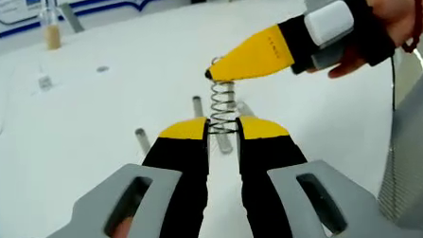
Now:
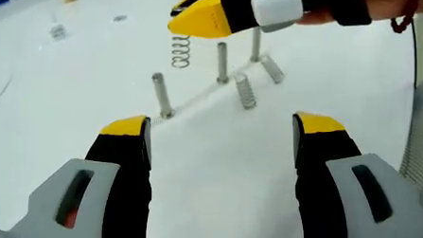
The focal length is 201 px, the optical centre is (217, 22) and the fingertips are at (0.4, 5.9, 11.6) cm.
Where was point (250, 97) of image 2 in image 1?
[226, 143]
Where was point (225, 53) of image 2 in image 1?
[200, 106]
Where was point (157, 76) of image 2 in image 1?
[139, 131]
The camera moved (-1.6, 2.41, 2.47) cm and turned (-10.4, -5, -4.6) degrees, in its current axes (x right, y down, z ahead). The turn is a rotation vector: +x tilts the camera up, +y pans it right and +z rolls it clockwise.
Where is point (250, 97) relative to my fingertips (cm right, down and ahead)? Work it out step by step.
Match in image 1: (226, 143)
Lens distortion: too large to triangulate
Depth by eye ≈ 22.6 cm
Right of the camera ≈ 3.8 cm
Down from the camera ≈ 8.9 cm
From the fingertips = (right, down, depth) − fingertips = (3.8, 8.9, 22.6) − (0.4, 5.9, 11.6) = (3.4, 3.0, 11.0) cm
If I closed now, would that point be between the fingertips? no
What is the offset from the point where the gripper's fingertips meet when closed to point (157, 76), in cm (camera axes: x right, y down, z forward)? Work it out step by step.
Match in image 1: (139, 131)
Lens distortion: too large to triangulate
Depth by eye ≈ 18.6 cm
Right of the camera ≈ -5.9 cm
Down from the camera ≈ 5.2 cm
From the fingertips = (right, down, depth) − fingertips = (-5.9, 5.2, 18.6) − (0.4, 5.9, 11.6) = (-6.3, -0.7, 7.0) cm
If I closed now, would that point be between the fingertips? no
